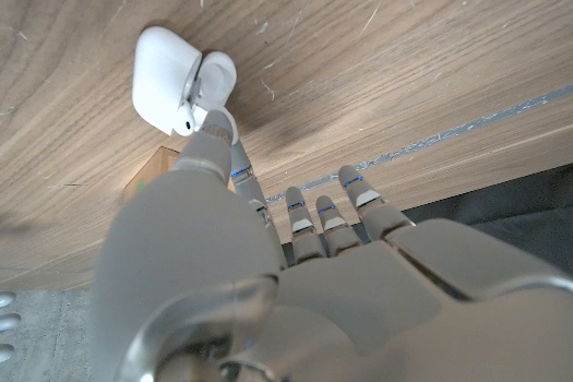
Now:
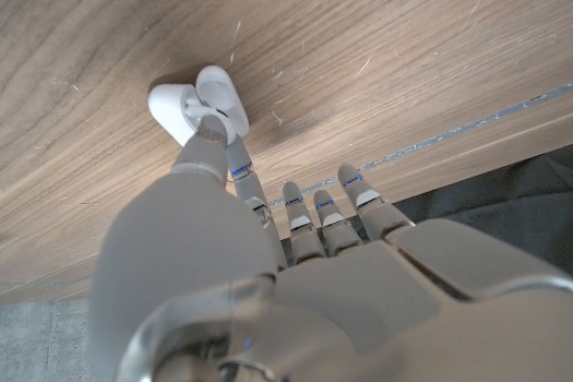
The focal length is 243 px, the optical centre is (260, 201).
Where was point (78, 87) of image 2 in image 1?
[26, 36]
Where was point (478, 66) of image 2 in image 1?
[522, 24]
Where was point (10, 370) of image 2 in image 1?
[18, 355]
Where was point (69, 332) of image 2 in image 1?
[77, 322]
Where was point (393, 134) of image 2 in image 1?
[412, 119]
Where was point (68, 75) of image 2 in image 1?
[10, 18]
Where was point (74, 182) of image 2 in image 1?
[52, 159]
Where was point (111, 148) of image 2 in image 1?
[83, 119]
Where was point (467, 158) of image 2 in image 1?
[504, 156]
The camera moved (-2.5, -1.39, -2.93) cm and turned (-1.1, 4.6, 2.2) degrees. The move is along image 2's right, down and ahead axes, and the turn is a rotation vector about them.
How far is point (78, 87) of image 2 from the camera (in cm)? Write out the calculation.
In image 1: (26, 36)
Lens distortion: small, but non-square pixels can throw off triangulation
Depth by eye ≈ 14.1 cm
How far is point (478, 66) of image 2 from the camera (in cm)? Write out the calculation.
In image 1: (522, 24)
Lens distortion: small, but non-square pixels can throw off triangulation
Depth by eye ≈ 20.0 cm
